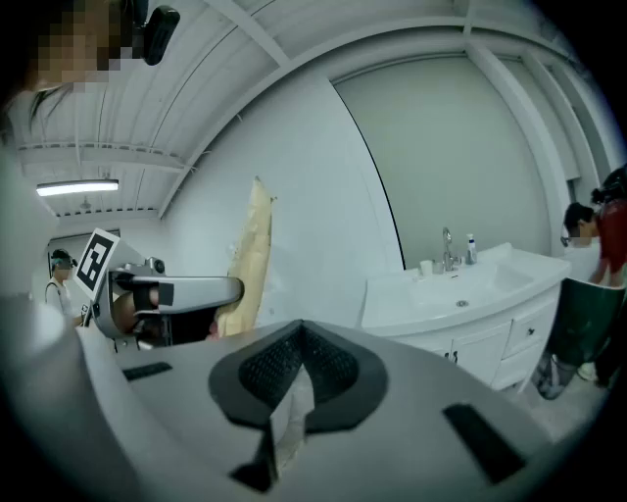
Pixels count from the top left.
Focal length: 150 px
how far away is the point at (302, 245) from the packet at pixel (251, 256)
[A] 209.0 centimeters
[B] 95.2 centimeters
B
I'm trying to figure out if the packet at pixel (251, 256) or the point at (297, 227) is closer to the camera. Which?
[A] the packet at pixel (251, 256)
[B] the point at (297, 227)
A
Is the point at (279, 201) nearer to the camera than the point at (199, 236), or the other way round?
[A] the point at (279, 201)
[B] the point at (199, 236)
A
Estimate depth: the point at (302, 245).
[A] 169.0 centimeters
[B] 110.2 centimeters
B
